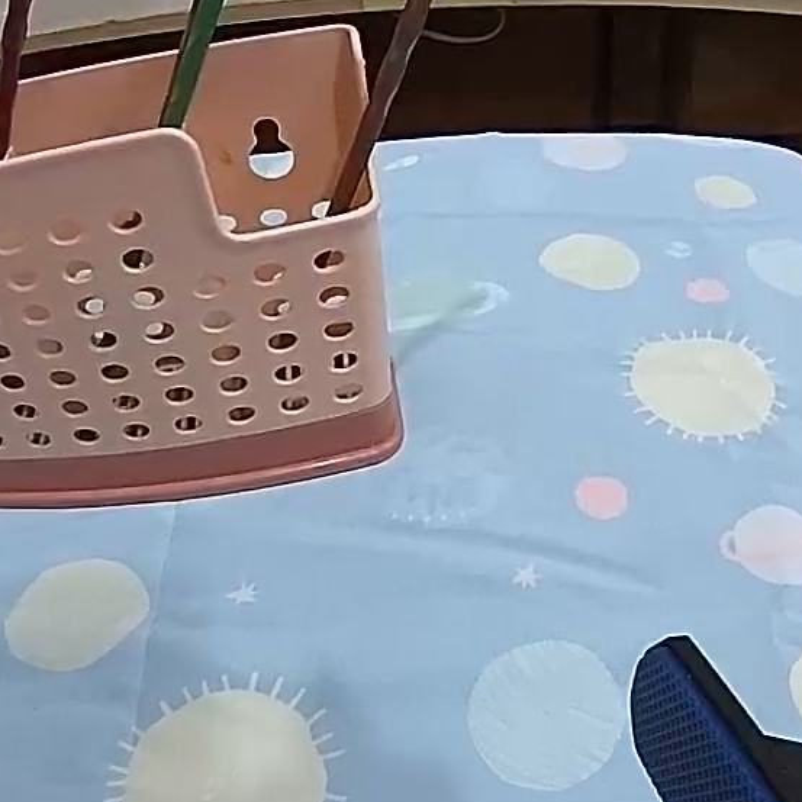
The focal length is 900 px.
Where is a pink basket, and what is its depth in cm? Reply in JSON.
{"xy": [123, 312], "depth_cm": 28.1}
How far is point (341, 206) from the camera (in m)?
0.29
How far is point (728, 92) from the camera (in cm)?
76.4
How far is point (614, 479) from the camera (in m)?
0.31
